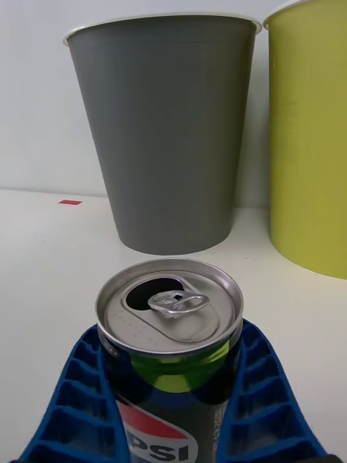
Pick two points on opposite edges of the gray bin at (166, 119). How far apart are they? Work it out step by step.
True size ≈ 22.6 cm
Opposite edges: (161, 17), (161, 254)
Size in the image = 254 − 17 = 237 px
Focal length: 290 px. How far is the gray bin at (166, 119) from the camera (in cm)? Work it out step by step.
Distance = focal length × true size / size in the image = 290 × 22.6 / 237 = 27.7 cm
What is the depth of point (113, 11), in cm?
41.1
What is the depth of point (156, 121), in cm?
26.0
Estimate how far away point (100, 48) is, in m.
0.237
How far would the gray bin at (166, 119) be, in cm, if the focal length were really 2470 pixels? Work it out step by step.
Distance = focal length × true size / size in the image = 2470 × 22.6 / 237 = 235.5 cm
